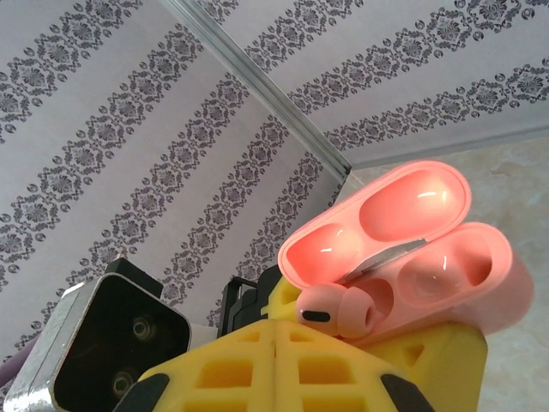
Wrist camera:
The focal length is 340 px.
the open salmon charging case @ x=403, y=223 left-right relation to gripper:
right
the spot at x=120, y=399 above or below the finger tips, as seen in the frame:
below
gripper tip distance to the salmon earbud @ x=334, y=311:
0.02 metres
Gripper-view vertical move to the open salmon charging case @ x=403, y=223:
up
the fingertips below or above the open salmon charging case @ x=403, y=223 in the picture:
below
